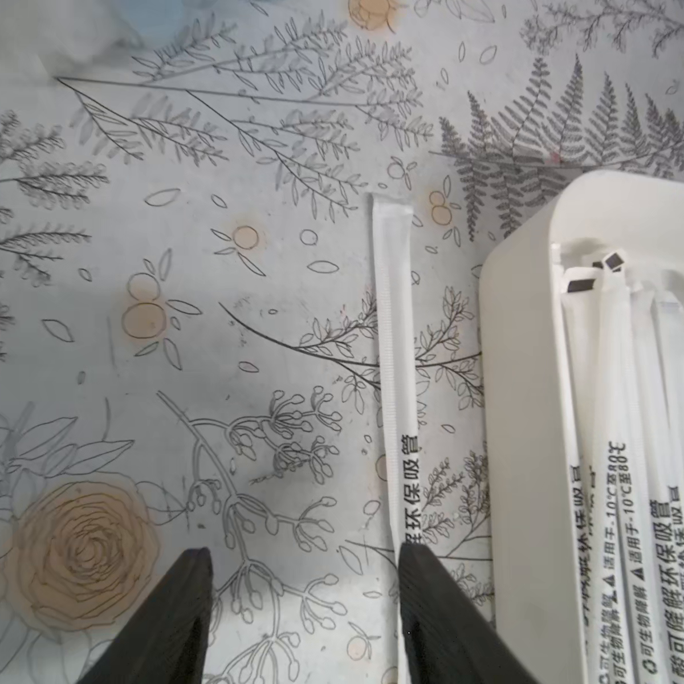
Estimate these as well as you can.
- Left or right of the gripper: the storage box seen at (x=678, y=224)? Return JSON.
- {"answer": "right"}
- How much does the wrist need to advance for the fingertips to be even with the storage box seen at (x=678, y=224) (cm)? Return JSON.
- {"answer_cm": 8.7}
